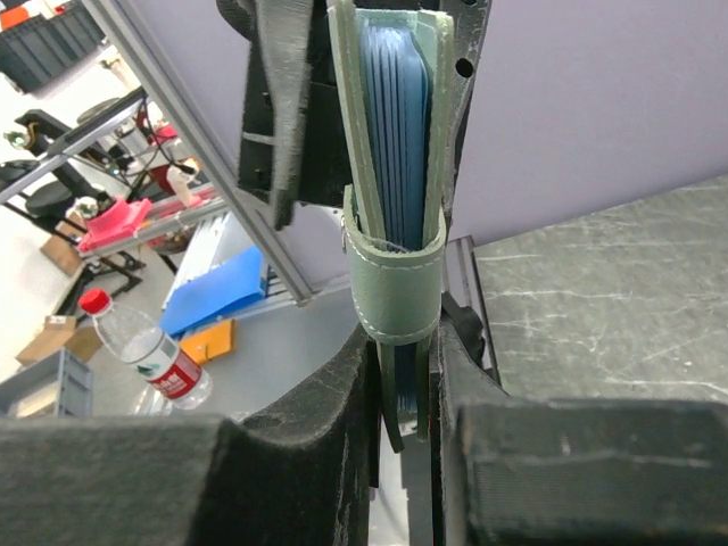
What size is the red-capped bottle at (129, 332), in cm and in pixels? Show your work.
True span ≈ 22.6 cm
Edges: (87, 292), (201, 402)
Apparent span = sqrt((201 - 87)^2 + (402 - 292)^2) = 158 px
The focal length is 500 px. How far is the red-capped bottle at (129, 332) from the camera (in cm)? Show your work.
Depth = focal length * true span / apparent span = 500 * 22.6 / 158 = 71.5 cm
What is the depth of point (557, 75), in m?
0.67
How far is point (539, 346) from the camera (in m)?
0.63
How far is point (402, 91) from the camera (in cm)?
8.5
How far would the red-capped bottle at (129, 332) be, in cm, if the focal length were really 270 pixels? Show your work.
Depth = focal length * true span / apparent span = 270 * 22.6 / 158 = 38.6 cm
